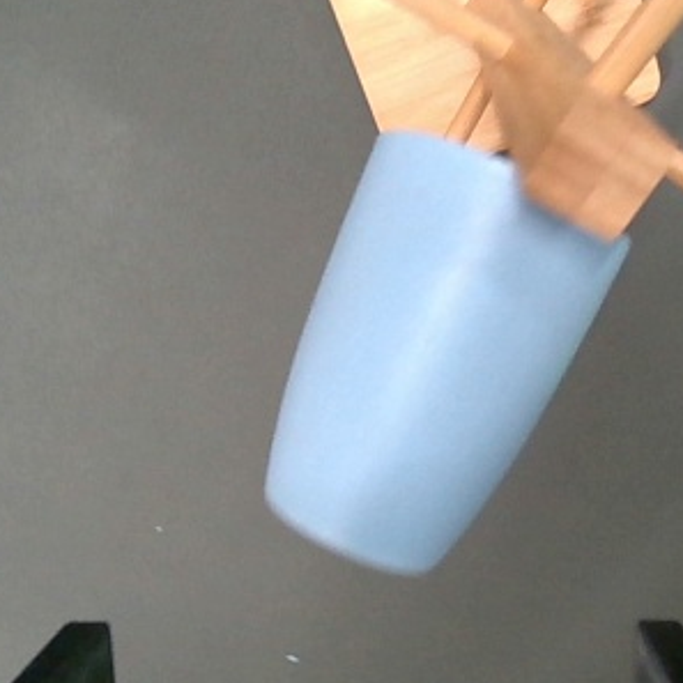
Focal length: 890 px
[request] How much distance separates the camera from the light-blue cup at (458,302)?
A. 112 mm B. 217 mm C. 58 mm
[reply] B. 217 mm
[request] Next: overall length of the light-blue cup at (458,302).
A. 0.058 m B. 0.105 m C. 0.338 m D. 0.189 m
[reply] B. 0.105 m
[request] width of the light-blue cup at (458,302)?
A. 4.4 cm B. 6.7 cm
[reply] B. 6.7 cm
